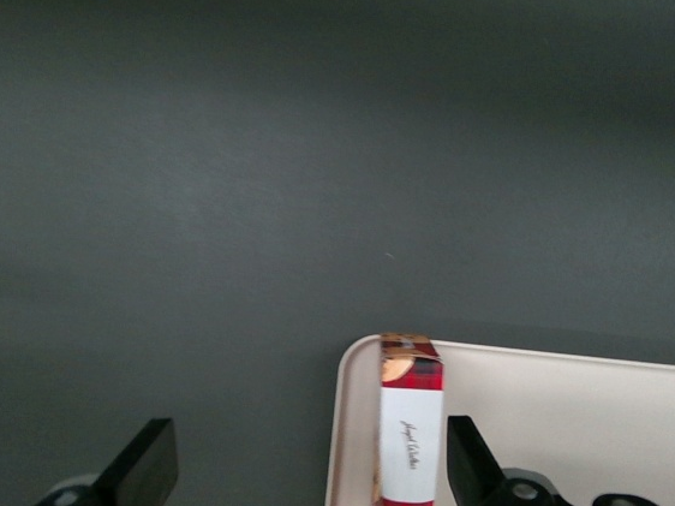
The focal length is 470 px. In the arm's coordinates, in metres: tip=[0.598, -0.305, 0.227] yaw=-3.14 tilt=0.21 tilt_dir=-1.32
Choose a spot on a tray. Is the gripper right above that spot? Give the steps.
Tray: at (579, 427)
Going straight down, the gripper lands at: (340, 343)
Error right in the picture ≈ 0.190 m
Error up in the picture ≈ -0.067 m
Picture right, in the arm's axes = (cos(yaw), sin(yaw)) = (cos(-3.14), sin(-3.14)) = (-1.000, -0.002)
Picture up, in the arm's axes = (-sin(yaw), cos(yaw)) = (0.002, -1.000)
Move = error right × picture right + error up × picture up = 0.190 × (-1.000, -0.002) + (-0.067) × (0.002, -1.000) = (-0.190, 0.067) m
Target = tip + move = (0.598, -0.305) + (-0.190, 0.067) = (0.408, -0.238) m
Length of the move = √((-0.190)² + 0.067²) = 0.201 m
Lined up (within 0.02 m)? 0.201 ≥ 0.02, so no
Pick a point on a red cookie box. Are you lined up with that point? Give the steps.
Red cookie box: at (411, 448)
Going straight down, the gripper lands at: (340, 343)
Error right in the picture ≈ 0.048 m
Error up in the picture ≈ -0.056 m
Picture right, in the arm's axes = (cos(yaw), sin(yaw)) = (cos(-3.14), sin(-3.14)) = (-1.000, -0.002)
Picture up, in the arm's axes = (-sin(yaw), cos(yaw)) = (0.002, -1.000)
Move = error right × picture right + error up × picture up = 0.048 × (-1.000, -0.002) + (-0.056) × (0.002, -1.000) = (-0.048, 0.056) m
Target = tip + move = (0.598, -0.305) + (-0.048, 0.056) = (0.550, -0.249) m
Length of the move = √((-0.048)² + 0.056²) = 0.074 m
Lined up (within 0.02 m)? 0.074 ≥ 0.02, so no
